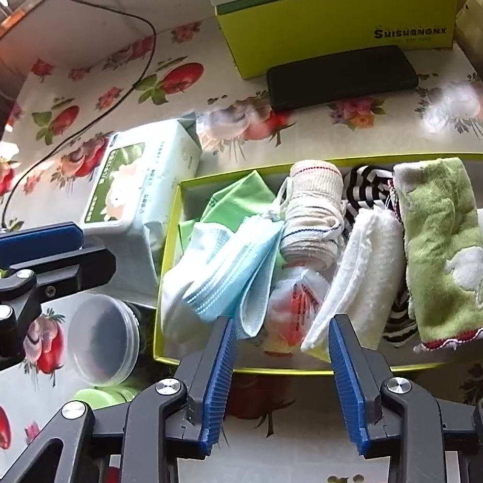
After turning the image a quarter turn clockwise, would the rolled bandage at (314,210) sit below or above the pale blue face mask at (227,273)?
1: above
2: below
2

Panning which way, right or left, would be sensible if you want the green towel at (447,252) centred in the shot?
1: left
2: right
2

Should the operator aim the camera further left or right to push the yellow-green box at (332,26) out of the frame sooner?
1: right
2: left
2

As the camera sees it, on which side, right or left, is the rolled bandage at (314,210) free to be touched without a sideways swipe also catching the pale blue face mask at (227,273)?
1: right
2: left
1

